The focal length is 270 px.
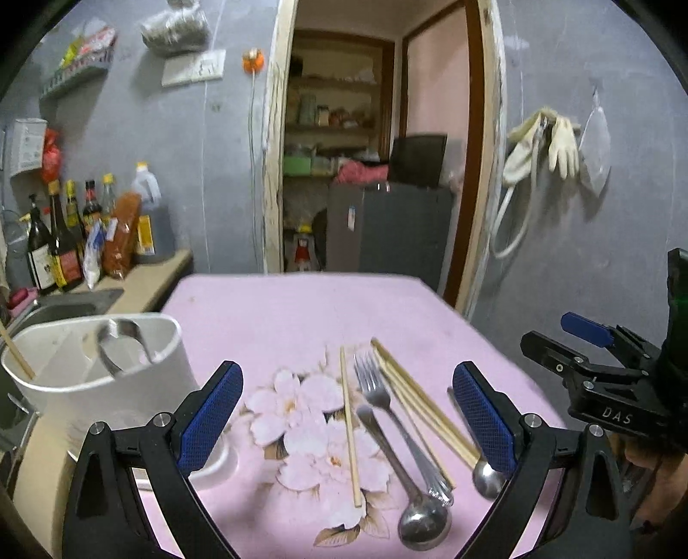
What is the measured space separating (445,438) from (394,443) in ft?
0.158

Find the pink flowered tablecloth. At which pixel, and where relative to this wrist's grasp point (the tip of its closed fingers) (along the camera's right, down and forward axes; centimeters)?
[301, 318], offset (-6.1, 0.5, 23.2)

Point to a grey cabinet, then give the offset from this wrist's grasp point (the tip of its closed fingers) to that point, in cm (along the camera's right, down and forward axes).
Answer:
(396, 228), offset (22.6, -31.0, 101.2)

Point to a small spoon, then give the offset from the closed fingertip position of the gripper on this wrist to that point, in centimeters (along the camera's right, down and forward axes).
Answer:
(486, 475), offset (11.6, 11.7, 2.3)

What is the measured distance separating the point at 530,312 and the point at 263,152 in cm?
97.3

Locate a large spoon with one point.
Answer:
[424,523]

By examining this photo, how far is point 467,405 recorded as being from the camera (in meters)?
0.089

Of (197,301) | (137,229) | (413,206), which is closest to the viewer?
(197,301)

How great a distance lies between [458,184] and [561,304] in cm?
72.1

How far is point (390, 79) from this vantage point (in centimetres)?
148.6

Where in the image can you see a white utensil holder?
(108, 379)

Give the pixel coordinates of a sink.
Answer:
[65,308]

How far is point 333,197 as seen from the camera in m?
1.359

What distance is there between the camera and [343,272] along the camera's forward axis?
1.358 m

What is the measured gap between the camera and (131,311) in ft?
1.104

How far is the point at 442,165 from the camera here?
1.180 m

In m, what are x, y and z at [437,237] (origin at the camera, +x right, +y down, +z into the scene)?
(0.458, -0.262, 1.242)

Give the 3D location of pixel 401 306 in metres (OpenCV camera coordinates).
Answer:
(0.089, 0.026, 0.412)

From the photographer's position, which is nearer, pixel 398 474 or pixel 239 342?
pixel 398 474

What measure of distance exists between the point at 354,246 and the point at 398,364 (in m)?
0.949

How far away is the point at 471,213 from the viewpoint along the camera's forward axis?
2.843 ft

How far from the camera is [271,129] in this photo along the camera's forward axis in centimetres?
55.5

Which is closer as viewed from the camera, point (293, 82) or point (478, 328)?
point (478, 328)
